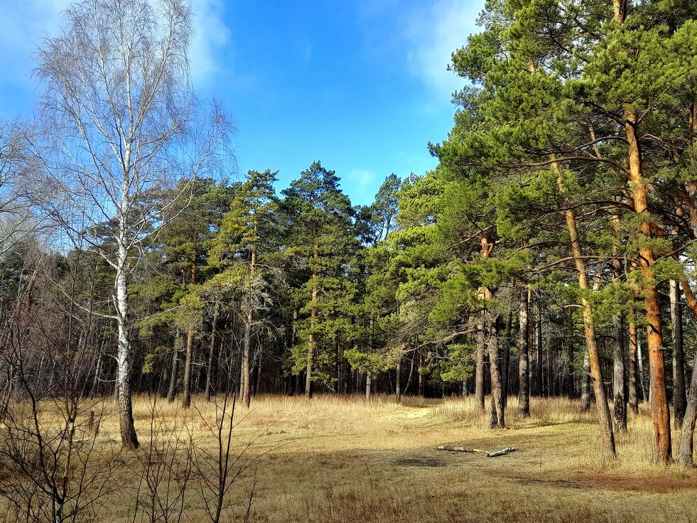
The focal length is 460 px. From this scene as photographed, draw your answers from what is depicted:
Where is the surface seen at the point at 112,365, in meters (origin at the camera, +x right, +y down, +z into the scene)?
(-17.02, 7.54, 34.41)

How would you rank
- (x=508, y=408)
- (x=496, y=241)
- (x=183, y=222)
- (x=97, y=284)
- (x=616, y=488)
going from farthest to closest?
1. (x=97, y=284)
2. (x=508, y=408)
3. (x=496, y=241)
4. (x=183, y=222)
5. (x=616, y=488)

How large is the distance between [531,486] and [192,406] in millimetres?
18630

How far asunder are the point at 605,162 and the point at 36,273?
49.4 ft

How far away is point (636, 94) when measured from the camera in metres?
7.80

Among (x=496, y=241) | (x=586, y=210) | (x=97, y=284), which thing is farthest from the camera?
(x=97, y=284)

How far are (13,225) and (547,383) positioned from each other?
4459cm

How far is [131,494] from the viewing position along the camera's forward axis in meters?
7.44

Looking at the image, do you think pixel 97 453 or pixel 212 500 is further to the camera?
pixel 97 453

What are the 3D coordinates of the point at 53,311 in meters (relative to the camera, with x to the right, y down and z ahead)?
(-8.01, 1.37, 13.02)

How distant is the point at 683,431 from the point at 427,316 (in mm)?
10022

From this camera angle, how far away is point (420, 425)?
57.6 ft

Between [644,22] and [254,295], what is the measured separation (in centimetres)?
1660

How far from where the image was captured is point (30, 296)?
25719 millimetres

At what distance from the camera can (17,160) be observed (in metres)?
11.3

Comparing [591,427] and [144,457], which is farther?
[591,427]

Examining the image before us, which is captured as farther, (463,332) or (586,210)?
(463,332)

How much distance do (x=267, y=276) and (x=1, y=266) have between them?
16239 millimetres

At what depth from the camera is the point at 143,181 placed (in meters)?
11.8

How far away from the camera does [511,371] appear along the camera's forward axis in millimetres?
45447

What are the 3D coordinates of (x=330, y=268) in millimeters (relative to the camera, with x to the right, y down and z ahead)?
(-1095, 458, 28280)

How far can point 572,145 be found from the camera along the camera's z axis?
9857 mm

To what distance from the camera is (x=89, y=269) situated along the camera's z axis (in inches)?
630
